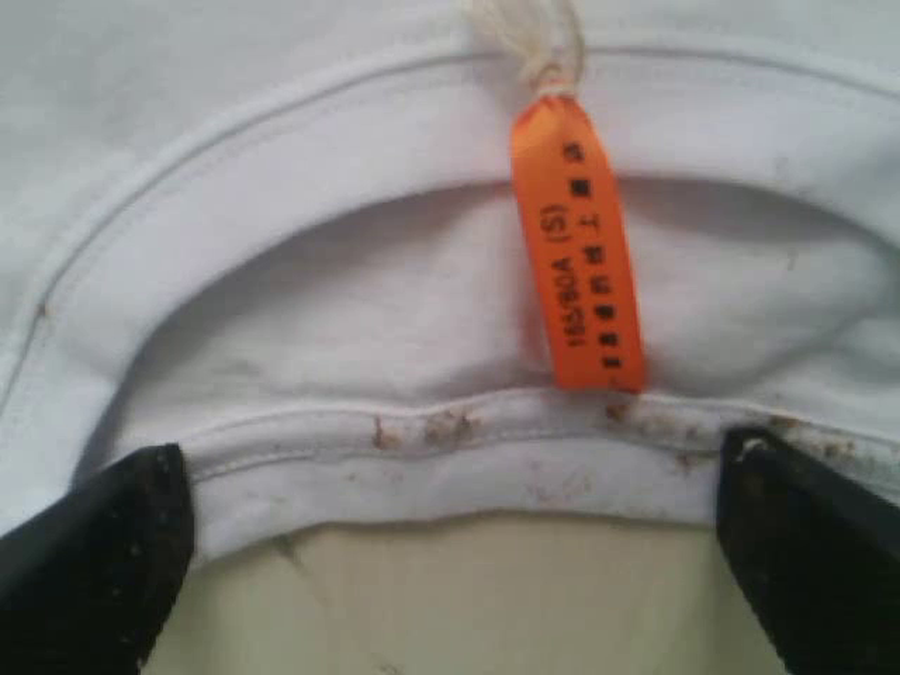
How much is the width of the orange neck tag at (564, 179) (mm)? 13mm.
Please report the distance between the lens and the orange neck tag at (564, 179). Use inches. 3.5in.
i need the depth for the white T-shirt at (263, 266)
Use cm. 9.9cm.
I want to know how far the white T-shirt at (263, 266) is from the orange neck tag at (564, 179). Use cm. 4.4cm.
